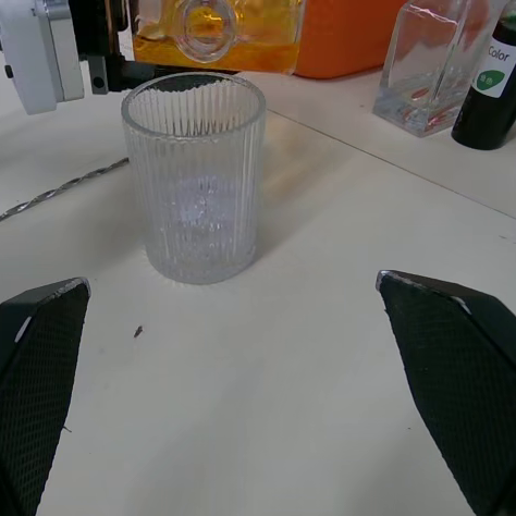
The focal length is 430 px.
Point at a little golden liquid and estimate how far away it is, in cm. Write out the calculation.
Location: (265, 26)
Edge pixels: (134, 36), (298, 36)
Size in pixels = 298 − 134 = 164 px
True size ≈ 8.1 cm
Distance = focal length × true size ÷ size in pixels = 430 × 8.1 ÷ 164 = 21.2 cm
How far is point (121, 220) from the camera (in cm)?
28.1
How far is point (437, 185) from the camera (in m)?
0.295
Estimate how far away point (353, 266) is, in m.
0.246
